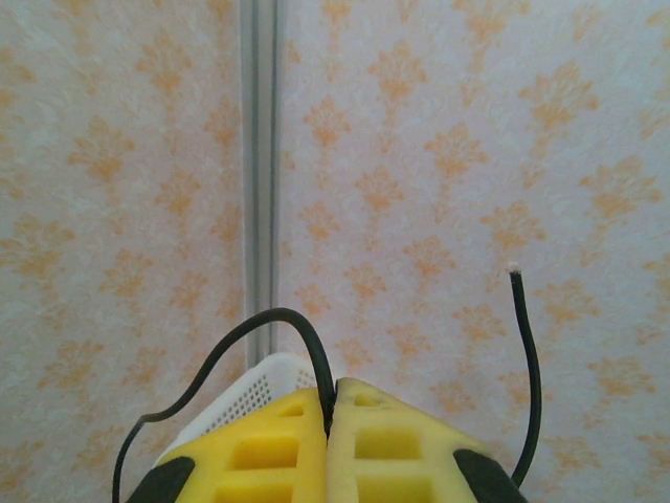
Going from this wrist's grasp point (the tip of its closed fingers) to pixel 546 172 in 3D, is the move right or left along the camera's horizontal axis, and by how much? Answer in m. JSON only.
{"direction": "right", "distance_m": 0.194}

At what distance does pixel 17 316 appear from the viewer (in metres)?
0.32

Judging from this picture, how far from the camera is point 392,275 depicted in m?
0.50

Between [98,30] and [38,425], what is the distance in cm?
33.4

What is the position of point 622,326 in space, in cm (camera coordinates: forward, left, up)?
(38.9, -27.9, -7.1)

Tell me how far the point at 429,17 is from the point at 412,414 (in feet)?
1.25

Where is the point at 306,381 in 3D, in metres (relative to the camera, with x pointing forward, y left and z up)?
(0.636, 0.037, -0.200)

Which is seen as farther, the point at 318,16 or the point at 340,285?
the point at 340,285

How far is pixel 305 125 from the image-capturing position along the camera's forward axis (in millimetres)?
470

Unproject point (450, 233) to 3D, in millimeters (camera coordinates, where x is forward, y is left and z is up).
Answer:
(439, -129, 21)

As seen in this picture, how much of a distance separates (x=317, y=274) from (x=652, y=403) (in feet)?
1.27

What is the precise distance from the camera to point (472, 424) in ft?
1.73

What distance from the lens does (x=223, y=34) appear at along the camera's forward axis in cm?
40.3

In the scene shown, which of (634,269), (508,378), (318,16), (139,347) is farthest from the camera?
(508,378)

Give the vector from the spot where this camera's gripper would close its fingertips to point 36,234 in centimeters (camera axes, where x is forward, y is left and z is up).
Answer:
(21.4, 22.2, 4.8)

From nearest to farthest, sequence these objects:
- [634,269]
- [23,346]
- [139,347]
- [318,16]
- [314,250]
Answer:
[23,346], [634,269], [318,16], [139,347], [314,250]

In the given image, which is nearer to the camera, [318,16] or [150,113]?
[150,113]

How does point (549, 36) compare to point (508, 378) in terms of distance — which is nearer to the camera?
point (549, 36)

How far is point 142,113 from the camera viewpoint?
0.35 metres

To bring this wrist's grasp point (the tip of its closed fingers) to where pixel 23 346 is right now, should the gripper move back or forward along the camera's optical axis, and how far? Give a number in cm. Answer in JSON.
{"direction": "forward", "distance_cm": 23.3}

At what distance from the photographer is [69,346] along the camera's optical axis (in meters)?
0.36

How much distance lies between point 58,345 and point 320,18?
392mm

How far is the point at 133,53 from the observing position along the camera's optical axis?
0.33 metres

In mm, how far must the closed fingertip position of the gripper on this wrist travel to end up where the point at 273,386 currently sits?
581

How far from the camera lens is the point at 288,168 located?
1.663 feet

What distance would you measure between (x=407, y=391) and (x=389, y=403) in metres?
0.52

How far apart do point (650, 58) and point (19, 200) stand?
472 millimetres
